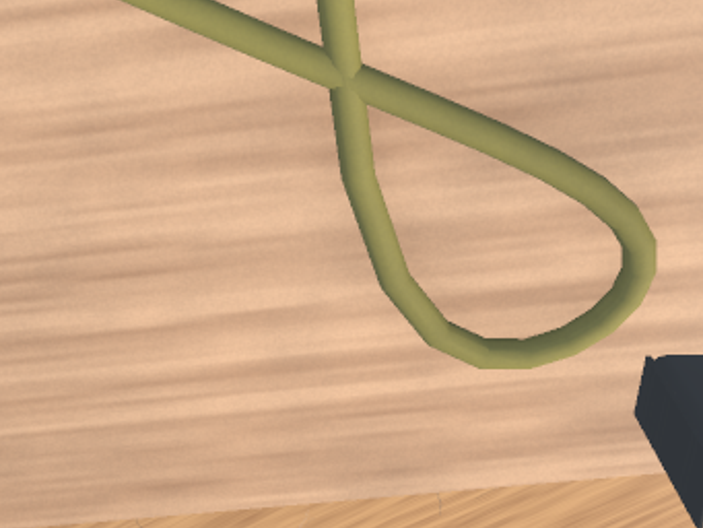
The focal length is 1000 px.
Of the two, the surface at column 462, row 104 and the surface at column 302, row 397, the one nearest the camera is the surface at column 462, row 104.
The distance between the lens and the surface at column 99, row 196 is 19cm.
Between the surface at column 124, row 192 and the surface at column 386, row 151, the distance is 5cm.
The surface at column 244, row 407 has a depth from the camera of 22cm.
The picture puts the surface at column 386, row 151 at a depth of 19cm.
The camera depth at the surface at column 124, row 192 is 19cm.
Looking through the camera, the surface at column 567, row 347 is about 21cm away.
